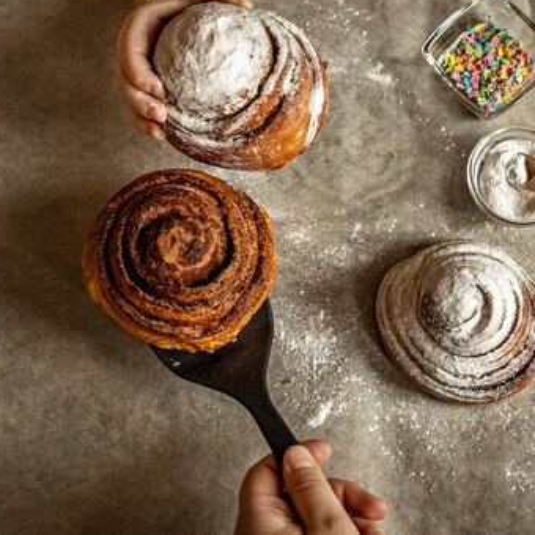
Prompt: From this vantage point, how far off is the glass jar of powdered sugar at pixel x=510, y=175? I need it in m.
Response: 0.848

Prompt: Guess how far the glass jar of sprinkles at pixel x=490, y=55 is from the lens. I need it in m.
Response: 0.857

Prompt: distance camera the baked pastry at pixel x=180, y=260
I need it in m.
Response: 0.734

